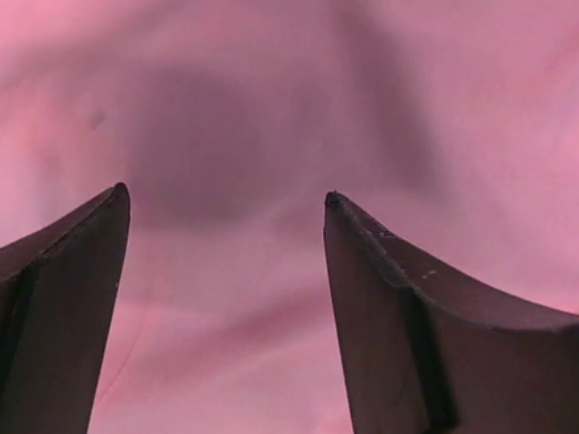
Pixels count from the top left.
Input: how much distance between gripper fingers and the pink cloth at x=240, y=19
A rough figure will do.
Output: 5 cm.
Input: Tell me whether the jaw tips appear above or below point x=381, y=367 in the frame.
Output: Above.
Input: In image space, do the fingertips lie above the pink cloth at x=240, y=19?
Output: No.
